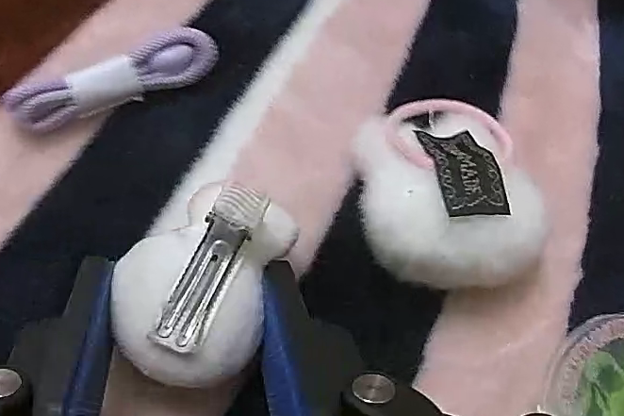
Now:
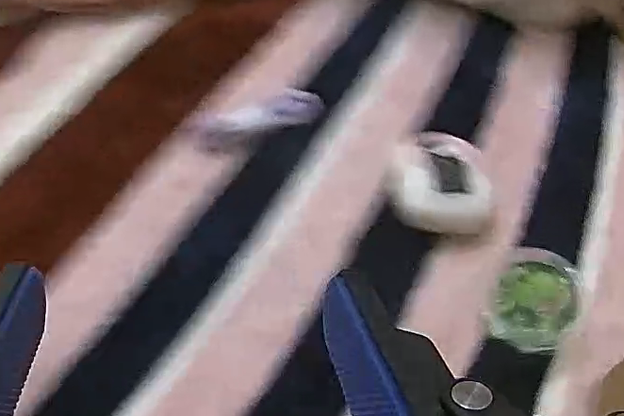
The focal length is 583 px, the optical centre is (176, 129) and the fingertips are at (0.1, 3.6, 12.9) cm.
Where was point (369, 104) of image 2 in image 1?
[303, 50]
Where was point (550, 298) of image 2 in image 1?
out of view
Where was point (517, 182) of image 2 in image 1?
[569, 180]
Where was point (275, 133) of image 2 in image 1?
[135, 101]
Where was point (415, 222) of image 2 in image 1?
[415, 272]
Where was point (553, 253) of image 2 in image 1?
out of view
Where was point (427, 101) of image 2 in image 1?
[404, 45]
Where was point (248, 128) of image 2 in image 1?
[93, 95]
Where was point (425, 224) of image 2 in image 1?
[436, 277]
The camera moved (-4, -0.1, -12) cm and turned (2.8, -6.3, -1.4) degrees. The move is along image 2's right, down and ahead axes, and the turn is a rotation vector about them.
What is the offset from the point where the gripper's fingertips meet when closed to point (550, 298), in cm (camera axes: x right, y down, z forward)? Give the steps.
In image 1: out of view, so can't triangulate
Depth by eye ≈ 17.9 cm
Right of the camera ≈ 14.0 cm
Down from the camera ≈ 6.3 cm
From the fingertips = (right, down, depth) - fingertips = (14.0, 6.3, 17.9) - (0.1, 3.6, 12.9) = (13.9, 2.7, 5.0) cm
Would closing now pinch that exact spot? no
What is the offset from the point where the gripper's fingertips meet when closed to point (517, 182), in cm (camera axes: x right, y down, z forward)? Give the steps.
In image 1: (569, 180)
Lens distortion: large, but it mostly cancels out here
With the camera's turn undone = (569, 180) rotated by (-2.8, 6.3, 1.4) degrees = (671, 226)
Disparity in x = 671 - 517 = 154 px
Pixels from centre = 671 - 176 = 495 px
Depth = (focal length × move right - pixels from centre × move ahead) / disparity = (583 × (-4) - 495 × (-12)) / 154 = (-2332 - (-5940)) / 154 = 3608 / 154 = 23.4 cm
Right of the camera ≈ 15.6 cm
Down from the camera ≈ 2.4 cm
From the fingertips = (right, down, depth) - fingertips = (15.6, 2.4, 23.4) - (0.1, 3.6, 12.9) = (15.5, -1.2, 10.5) cm
Would closing now pinch that exact spot? no
